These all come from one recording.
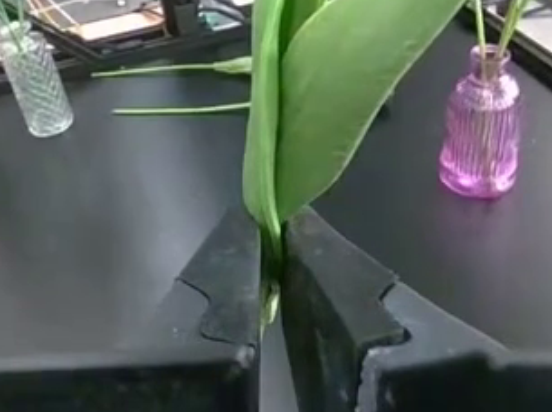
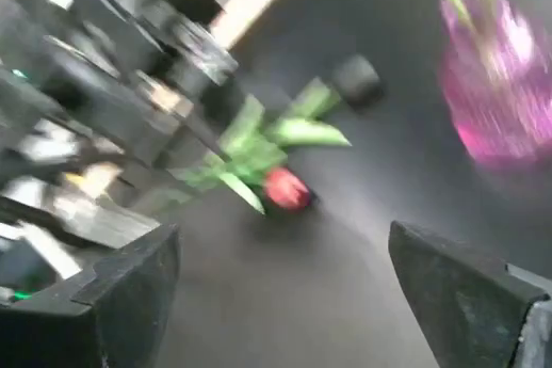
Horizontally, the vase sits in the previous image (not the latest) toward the right.
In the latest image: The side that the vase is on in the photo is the right.
